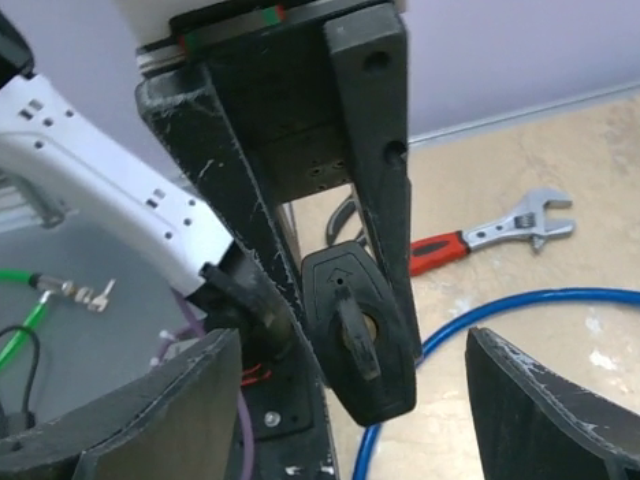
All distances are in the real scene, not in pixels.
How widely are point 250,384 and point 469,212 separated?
0.975 ft

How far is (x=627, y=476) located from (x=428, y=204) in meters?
0.62

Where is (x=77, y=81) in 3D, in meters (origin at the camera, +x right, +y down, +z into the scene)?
(-0.267, -0.175, 0.671)

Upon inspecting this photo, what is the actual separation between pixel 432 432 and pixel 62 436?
46.8 centimetres

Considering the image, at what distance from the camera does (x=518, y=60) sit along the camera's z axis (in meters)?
0.74

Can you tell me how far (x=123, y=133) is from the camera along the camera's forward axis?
730mm

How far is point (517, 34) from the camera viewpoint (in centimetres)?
71.0

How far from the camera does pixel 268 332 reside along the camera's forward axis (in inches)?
20.69

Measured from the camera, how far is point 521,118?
743 millimetres

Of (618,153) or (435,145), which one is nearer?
(618,153)

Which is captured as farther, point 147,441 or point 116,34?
point 116,34

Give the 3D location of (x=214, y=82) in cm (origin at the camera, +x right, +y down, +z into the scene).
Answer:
(-2.9, -4.4, 16.9)

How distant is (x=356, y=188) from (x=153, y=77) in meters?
0.07

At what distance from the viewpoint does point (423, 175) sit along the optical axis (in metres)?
0.70

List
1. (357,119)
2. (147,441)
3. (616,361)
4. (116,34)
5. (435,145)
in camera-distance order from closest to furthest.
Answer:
(147,441), (357,119), (616,361), (116,34), (435,145)

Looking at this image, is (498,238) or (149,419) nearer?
(149,419)

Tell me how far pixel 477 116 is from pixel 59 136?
21.52 inches

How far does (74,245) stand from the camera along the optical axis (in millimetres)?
732

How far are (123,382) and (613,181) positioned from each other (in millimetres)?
555

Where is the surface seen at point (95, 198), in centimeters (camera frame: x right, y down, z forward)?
(-16.5, -3.0, 45.0)

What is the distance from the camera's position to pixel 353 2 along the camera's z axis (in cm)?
16.1

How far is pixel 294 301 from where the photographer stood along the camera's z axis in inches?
7.96

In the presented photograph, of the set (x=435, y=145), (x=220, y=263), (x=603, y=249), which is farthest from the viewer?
(x=435, y=145)
